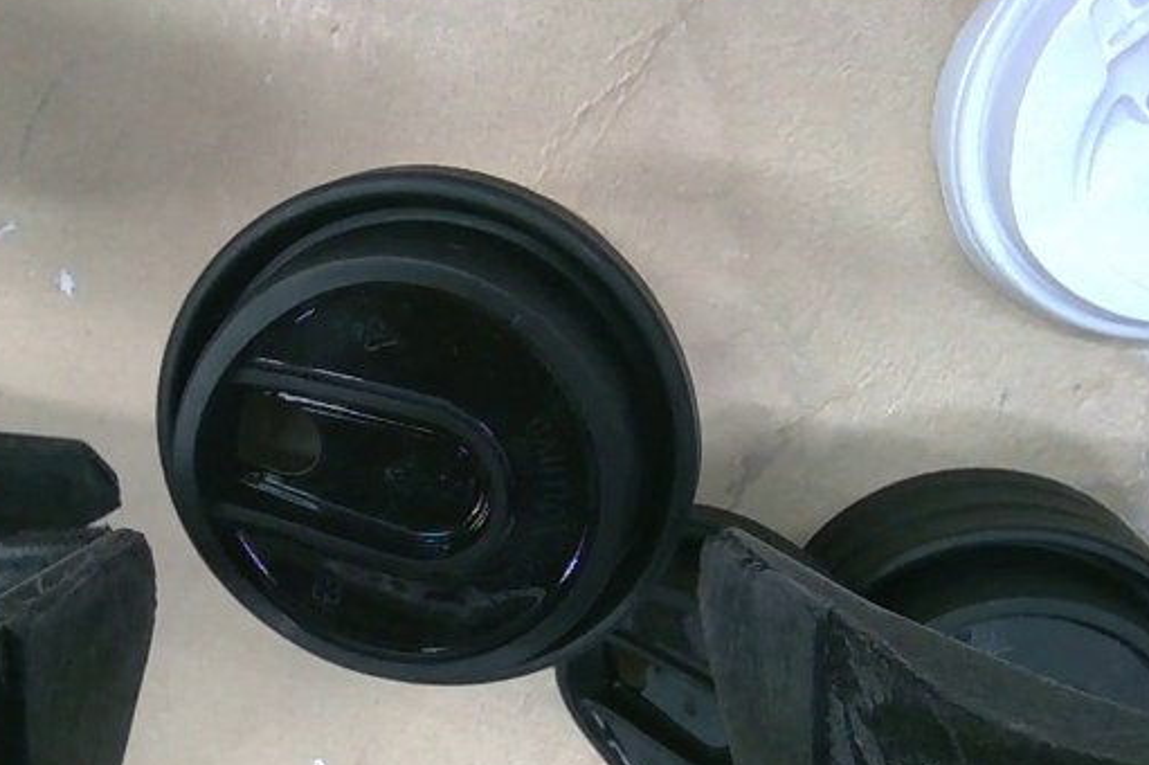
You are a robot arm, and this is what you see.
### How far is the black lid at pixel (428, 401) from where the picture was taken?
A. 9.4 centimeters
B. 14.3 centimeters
B.

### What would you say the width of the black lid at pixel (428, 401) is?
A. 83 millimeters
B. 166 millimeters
A.

